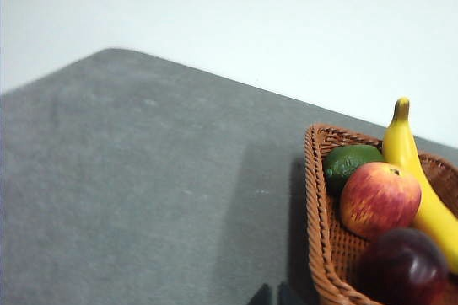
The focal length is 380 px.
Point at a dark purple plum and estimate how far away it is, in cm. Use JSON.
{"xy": [406, 268], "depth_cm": 26.4}
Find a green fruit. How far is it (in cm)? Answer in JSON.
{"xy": [349, 163], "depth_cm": 38.9}
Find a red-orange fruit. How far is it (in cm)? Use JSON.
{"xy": [379, 200], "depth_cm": 33.0}
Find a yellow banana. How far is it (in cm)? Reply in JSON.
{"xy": [429, 206], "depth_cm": 37.6}
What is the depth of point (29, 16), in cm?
63.9
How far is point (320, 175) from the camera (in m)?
0.33
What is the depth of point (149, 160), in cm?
38.8
